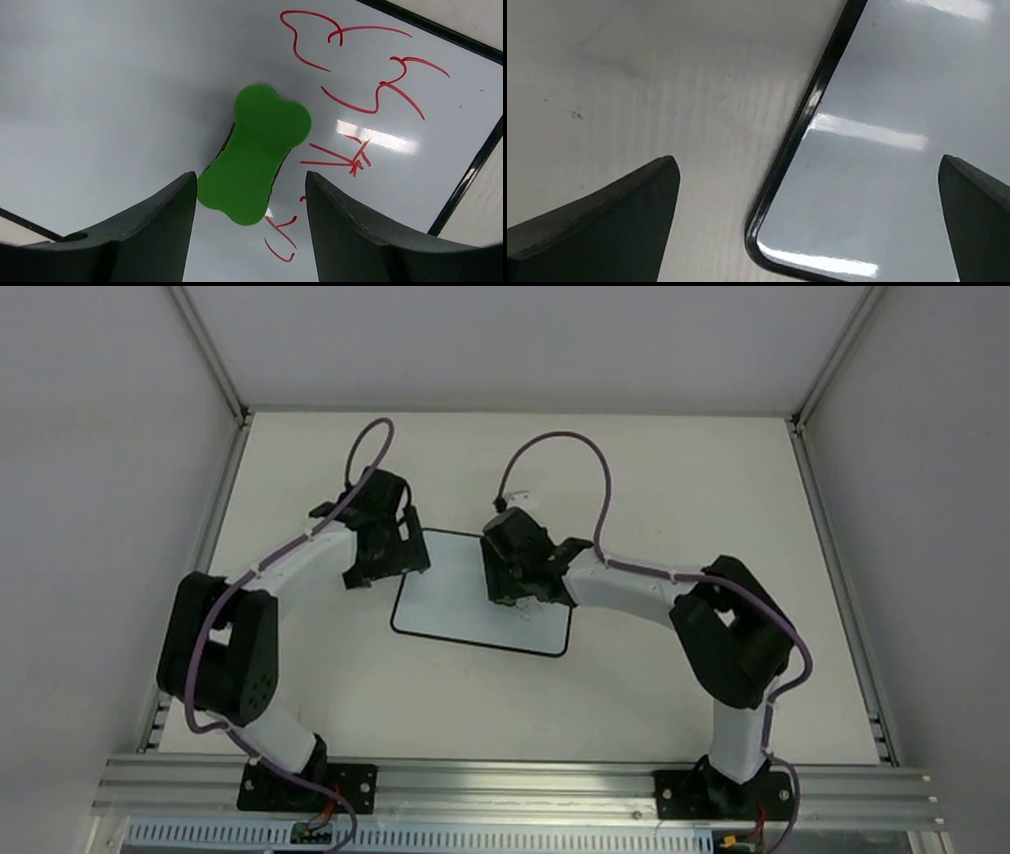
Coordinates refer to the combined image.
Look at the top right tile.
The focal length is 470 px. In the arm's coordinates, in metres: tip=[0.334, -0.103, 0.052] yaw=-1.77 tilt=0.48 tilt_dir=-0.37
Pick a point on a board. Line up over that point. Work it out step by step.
Board: at (1002, 59)
Where the gripper would land: (798, 111)
Error right in the picture ≈ 0.082 m
Error up in the picture ≈ 0.020 m
Picture right, in the arm's axes = (cos(yaw), sin(yaw)) = (cos(-1.77), sin(-1.77)) = (-0.198, -0.980)
Picture up, in the arm's axes = (-sin(yaw), cos(yaw)) = (0.980, -0.198)
Move = error right × picture right + error up × picture up = 0.082 × (-0.198, -0.980) + 0.020 × (0.980, -0.198) = (0.003, -0.084) m
Target = tip + move = (0.334, -0.103) + (0.003, -0.084) = (0.337, -0.187) m
Distance to move = √(0.003² + (-0.084)²) = 0.084 m
Lined up before the move (within 0.02 m)? 0.084 ≥ 0.02, so no
